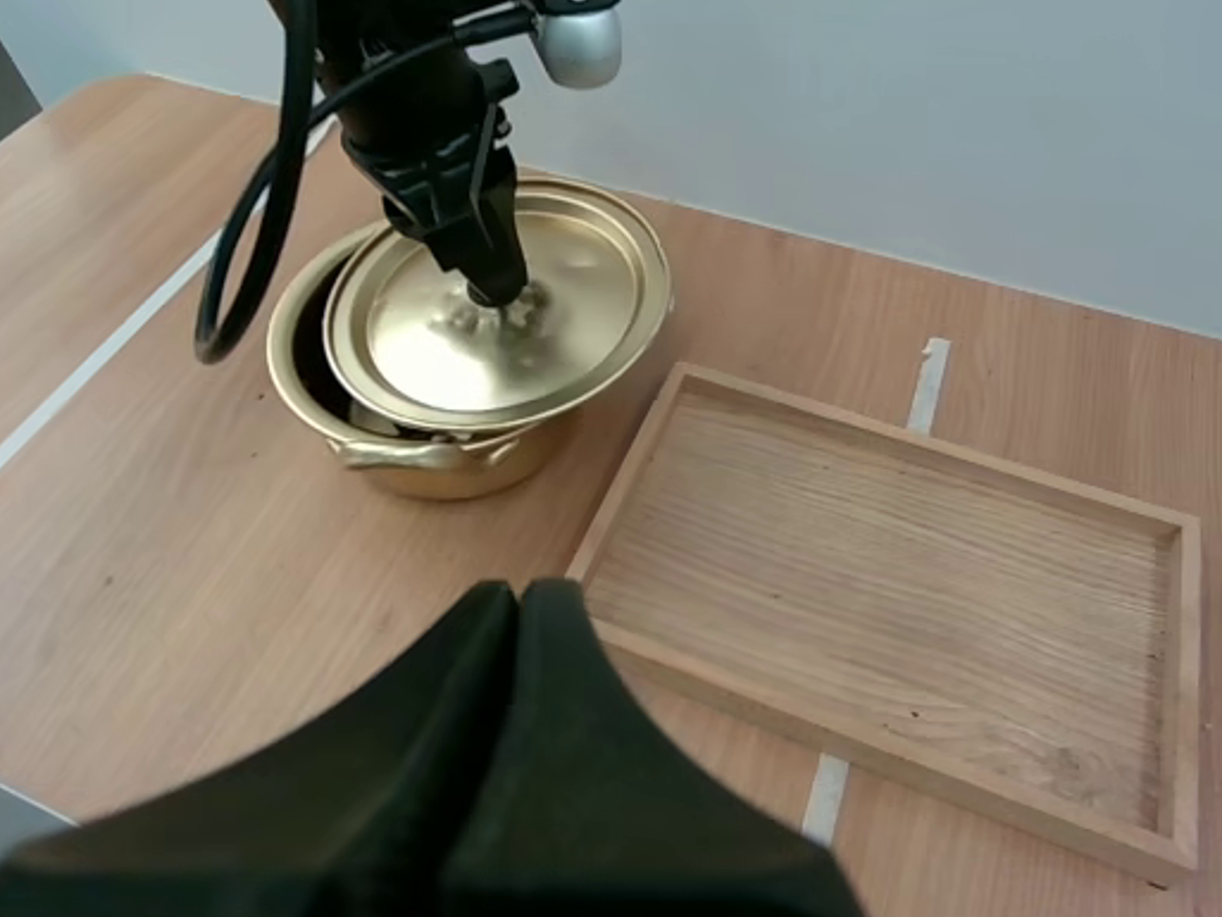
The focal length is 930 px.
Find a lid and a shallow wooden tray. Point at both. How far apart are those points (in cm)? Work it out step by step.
Lid: pixel (434, 360), depth ≈ 42.9 cm
Shallow wooden tray: pixel (951, 618), depth ≈ 41.4 cm
Gap in the image plane ≈ 26.1 cm
Depth gap = 42.9 - 41.4 = 1.5 cm
Distance = √(gap in the image plane² + depth gap²) = √(26.1² + 1.5²) = 26.1 cm
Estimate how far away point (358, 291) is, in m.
0.459
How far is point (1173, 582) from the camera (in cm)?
41.6
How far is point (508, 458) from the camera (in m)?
0.442
